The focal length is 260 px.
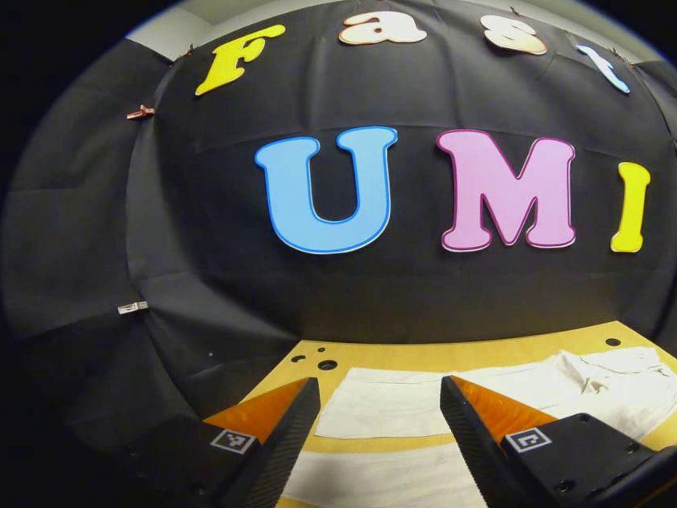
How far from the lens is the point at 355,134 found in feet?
1.704

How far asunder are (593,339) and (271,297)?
973mm

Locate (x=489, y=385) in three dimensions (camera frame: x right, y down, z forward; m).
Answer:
(0.312, 0.320, 0.409)

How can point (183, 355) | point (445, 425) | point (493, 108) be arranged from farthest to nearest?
point (183, 355), point (493, 108), point (445, 425)

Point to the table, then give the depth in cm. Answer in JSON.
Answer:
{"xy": [428, 352], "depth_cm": 62.2}

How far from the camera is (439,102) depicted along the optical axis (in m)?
0.469

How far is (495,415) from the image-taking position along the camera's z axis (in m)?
0.075

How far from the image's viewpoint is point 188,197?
0.645 metres

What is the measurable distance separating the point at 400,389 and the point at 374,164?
55.3 cm

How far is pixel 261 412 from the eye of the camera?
97 millimetres

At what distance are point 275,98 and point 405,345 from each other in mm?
867

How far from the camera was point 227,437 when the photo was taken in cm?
6.6

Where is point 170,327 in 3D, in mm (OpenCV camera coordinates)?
(-535, 242, 643)

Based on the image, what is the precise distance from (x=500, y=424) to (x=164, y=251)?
845 millimetres

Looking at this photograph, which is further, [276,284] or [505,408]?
[276,284]

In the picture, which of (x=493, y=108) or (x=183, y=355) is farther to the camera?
(x=183, y=355)

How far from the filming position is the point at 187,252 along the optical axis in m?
0.682

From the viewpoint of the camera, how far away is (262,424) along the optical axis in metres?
0.085
